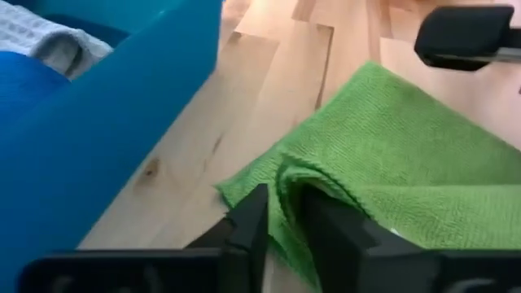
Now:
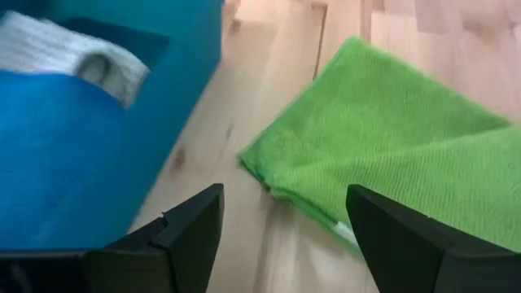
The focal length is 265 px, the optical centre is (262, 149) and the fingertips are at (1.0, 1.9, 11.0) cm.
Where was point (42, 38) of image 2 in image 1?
[11, 22]
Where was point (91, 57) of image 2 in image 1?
[56, 38]
